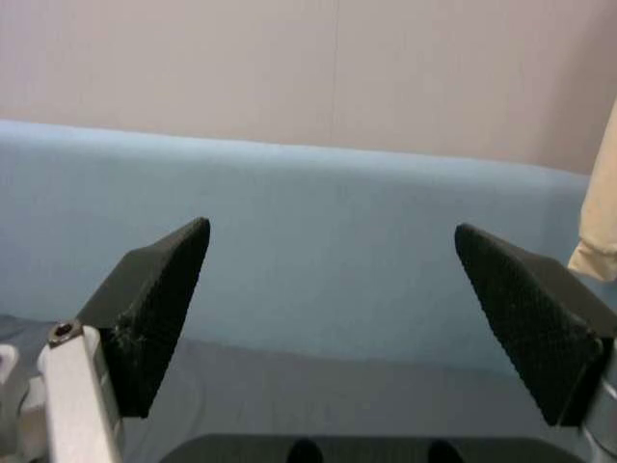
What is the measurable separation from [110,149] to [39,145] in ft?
0.40

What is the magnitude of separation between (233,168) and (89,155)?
8.91 inches

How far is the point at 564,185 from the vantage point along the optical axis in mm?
523

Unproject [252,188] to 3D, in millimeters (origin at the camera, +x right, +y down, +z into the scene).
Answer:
(-84, -53, 493)

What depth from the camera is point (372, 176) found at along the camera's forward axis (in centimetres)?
45.1

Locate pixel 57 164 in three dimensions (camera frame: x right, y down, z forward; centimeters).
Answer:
(-39.2, -8.2, 49.0)

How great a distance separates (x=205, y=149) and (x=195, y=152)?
0.02m

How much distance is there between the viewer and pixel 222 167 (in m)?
0.47

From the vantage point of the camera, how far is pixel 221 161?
46.3cm

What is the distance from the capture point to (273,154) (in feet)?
1.49

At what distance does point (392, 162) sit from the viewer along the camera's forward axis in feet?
1.46

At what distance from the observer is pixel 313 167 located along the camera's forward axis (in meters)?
0.46

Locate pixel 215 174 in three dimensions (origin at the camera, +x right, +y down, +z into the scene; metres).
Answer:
(-0.136, -0.068, 0.473)

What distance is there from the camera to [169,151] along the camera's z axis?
456 mm

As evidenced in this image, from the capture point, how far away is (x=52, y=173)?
1.644ft
